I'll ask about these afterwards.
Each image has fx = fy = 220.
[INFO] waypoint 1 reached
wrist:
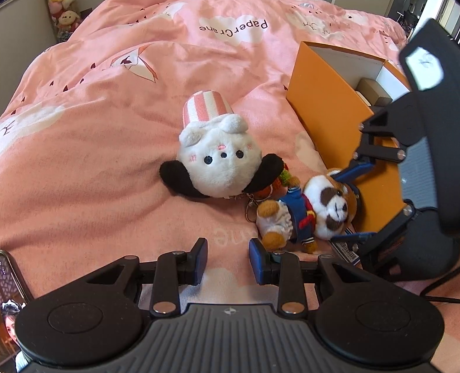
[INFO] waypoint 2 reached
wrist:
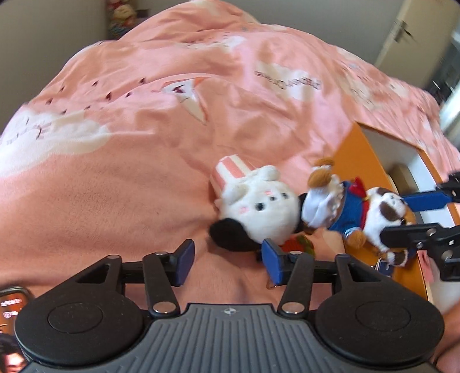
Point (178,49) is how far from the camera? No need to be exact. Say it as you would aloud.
Four hundred eight millimetres.
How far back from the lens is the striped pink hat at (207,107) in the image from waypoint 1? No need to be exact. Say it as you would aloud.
Two hundred three millimetres.
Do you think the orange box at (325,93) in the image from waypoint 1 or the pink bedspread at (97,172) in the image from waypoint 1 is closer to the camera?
The pink bedspread.
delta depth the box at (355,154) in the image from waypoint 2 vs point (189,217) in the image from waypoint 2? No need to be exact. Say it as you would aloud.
Seventy-seven millimetres.
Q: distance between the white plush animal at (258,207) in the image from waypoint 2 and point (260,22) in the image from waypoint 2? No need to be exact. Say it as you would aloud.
One thousand nine hundred seventy-four millimetres.
